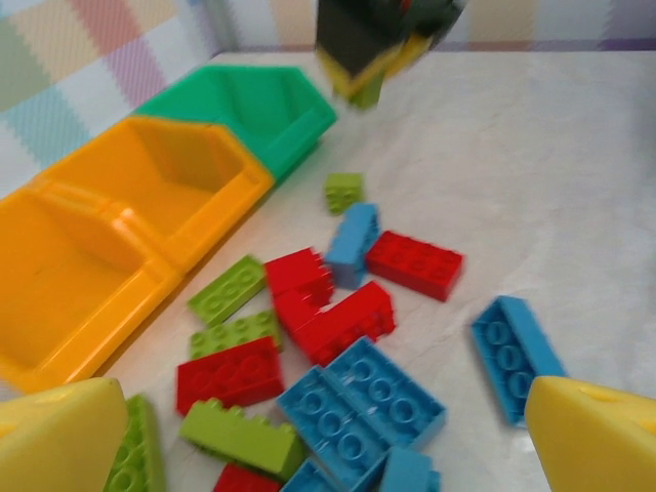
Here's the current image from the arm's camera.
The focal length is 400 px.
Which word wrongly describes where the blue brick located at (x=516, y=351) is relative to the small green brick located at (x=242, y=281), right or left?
Left.

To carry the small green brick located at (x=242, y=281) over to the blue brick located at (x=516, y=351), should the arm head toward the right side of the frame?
Yes.

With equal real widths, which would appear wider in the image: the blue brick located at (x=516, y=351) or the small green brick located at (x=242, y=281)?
The blue brick.

